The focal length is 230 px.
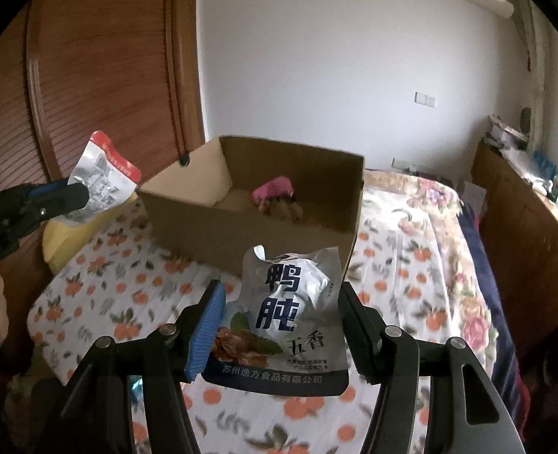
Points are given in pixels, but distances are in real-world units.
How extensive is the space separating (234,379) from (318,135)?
1994 mm

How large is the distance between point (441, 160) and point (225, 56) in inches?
81.80

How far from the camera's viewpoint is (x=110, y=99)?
612 millimetres

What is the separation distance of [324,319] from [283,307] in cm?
2.0

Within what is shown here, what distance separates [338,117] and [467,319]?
1689mm

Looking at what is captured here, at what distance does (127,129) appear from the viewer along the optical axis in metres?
0.749

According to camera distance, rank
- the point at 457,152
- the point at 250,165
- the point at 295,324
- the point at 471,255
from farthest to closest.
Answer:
the point at 457,152, the point at 471,255, the point at 250,165, the point at 295,324

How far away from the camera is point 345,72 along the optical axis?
56.94 inches

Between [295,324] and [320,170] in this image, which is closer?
[295,324]

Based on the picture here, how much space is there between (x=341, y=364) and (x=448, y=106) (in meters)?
2.050

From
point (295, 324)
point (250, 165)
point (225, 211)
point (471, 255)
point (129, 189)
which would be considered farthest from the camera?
point (471, 255)

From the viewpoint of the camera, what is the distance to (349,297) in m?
0.100

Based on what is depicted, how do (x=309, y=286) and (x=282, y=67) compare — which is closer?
(x=309, y=286)

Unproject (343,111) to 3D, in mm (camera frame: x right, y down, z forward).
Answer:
(521, -929, 1655)

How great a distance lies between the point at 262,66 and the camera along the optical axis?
1.592 m

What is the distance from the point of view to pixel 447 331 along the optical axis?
0.243m

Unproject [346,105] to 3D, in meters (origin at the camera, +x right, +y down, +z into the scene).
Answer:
(0.537, -0.966, 1.618)

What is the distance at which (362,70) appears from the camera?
54.79 inches

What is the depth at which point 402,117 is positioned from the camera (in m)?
1.513

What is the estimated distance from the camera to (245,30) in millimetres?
1404

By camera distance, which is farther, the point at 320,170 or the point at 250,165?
the point at 250,165

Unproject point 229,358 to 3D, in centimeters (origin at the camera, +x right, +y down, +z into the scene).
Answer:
(-2.2, 5.8, 8.9)

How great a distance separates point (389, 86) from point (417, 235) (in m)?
1.304
